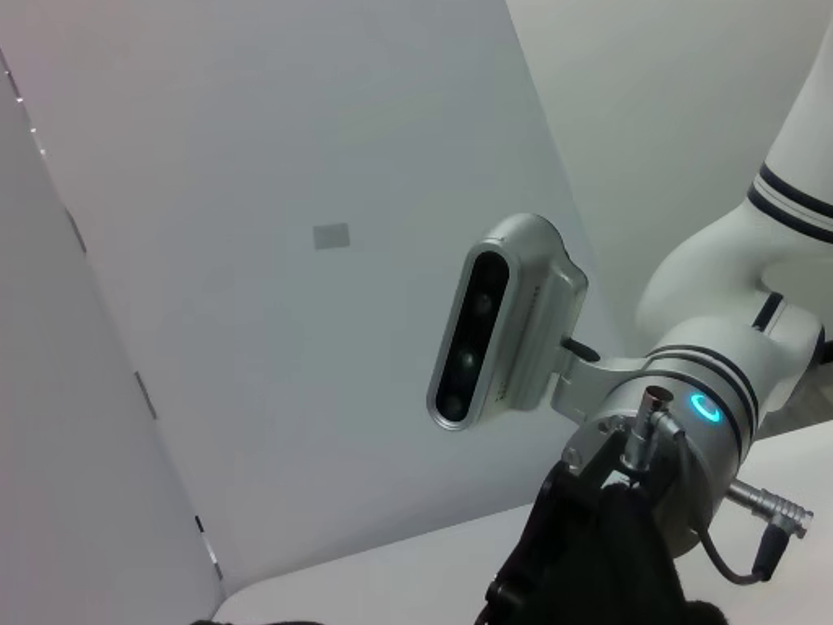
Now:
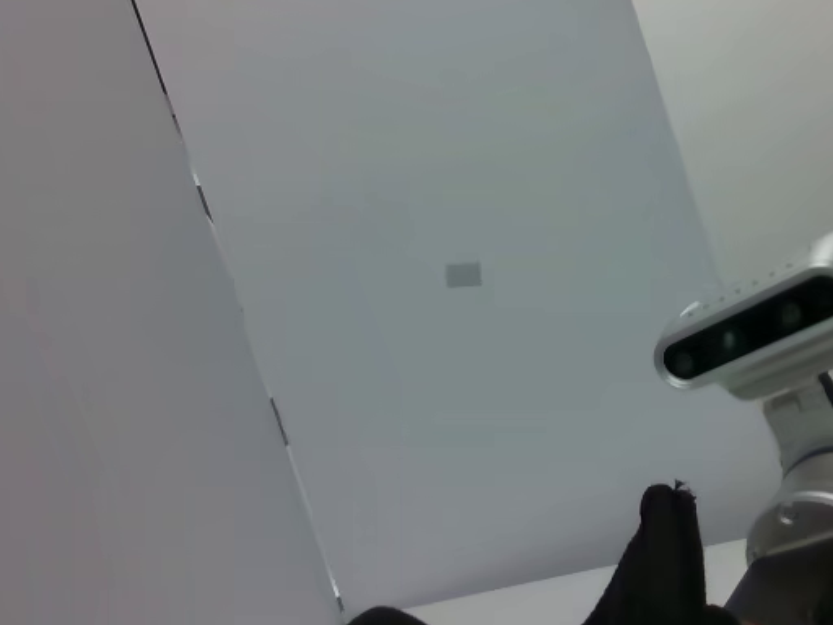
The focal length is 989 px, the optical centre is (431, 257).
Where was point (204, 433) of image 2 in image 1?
[61, 414]
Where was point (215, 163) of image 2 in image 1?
[61, 128]
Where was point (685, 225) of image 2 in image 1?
[548, 179]
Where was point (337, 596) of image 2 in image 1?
[215, 562]
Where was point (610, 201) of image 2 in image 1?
[475, 157]
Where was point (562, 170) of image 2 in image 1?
[426, 127]
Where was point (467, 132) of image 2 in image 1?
[328, 91]
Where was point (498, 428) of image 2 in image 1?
[372, 389]
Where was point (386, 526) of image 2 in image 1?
[262, 493]
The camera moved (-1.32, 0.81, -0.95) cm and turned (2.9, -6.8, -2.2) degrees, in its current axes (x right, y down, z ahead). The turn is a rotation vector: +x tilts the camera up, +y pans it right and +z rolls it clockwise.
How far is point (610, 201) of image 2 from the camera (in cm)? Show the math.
Match in image 1: (475, 157)
Lens distortion: small
Corrected for the turn = (475, 157) rotated by (-2.9, 6.8, 2.2) degrees = (596, 211)
Shift in x = 596 - 610 = -14 px
Pixels from centre = 596 - 431 = 165 px
Depth = (focal length · move right - pixels from centre · move ahead) / shift = (989 · (-1.32) - 165 · (-0.95)) / (-14) = (-1305.48 - (-156.75)) / (-14) = -1148.73 / (-14) = 82.1 cm
